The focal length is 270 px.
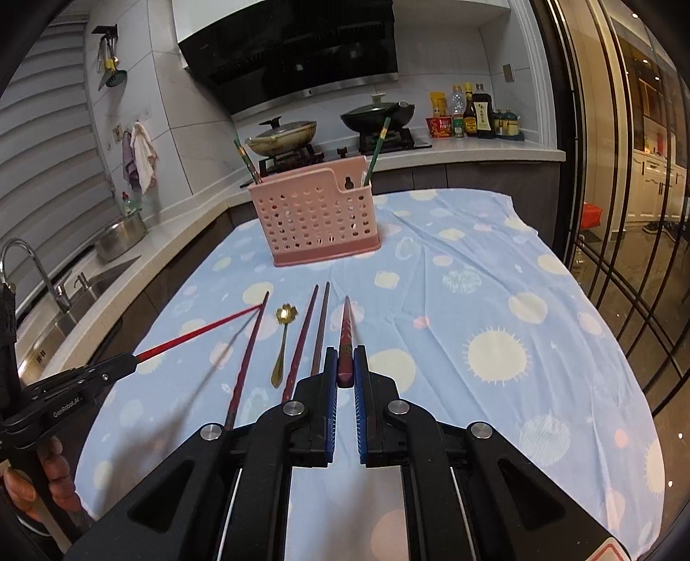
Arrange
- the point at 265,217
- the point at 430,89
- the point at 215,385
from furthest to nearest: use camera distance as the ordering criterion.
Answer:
the point at 430,89 > the point at 265,217 > the point at 215,385

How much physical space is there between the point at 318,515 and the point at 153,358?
1.069 ft

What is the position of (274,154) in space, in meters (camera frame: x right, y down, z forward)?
(-0.311, -0.582, 1.013)

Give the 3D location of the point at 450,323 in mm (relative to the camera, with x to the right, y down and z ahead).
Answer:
(110, 35, 270)

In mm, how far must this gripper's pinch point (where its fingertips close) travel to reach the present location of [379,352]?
138

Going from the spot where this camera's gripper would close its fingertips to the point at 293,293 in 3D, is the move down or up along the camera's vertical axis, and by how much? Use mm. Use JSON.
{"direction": "up", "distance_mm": 32}

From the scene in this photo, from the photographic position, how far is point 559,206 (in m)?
0.81

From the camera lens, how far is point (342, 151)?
2.998ft

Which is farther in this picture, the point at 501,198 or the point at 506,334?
the point at 501,198

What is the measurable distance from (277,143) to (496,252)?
942mm

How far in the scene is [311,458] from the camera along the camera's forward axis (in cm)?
6.1

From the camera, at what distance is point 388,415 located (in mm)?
70

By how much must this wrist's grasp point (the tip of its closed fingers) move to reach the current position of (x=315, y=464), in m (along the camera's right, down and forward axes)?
(-0.010, 0.011, -0.068)

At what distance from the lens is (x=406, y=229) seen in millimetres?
465

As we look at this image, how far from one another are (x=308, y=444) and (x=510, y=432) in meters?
0.18

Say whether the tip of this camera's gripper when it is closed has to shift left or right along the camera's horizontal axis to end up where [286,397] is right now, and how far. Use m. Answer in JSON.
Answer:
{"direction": "left", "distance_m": 0.057}

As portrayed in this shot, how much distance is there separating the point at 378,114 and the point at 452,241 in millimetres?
743

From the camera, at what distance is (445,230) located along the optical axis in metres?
0.44

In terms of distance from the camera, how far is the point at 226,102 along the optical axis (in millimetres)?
1028

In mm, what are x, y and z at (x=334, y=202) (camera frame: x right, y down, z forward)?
(-19, -129, 382)

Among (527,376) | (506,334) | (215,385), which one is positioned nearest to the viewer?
(527,376)

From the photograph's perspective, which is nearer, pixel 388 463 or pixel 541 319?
pixel 388 463

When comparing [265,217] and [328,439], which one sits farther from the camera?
[265,217]

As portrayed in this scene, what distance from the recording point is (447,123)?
1.02 m

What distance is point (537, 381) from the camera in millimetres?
185

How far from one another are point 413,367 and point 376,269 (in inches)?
7.00

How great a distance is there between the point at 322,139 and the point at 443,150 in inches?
29.64
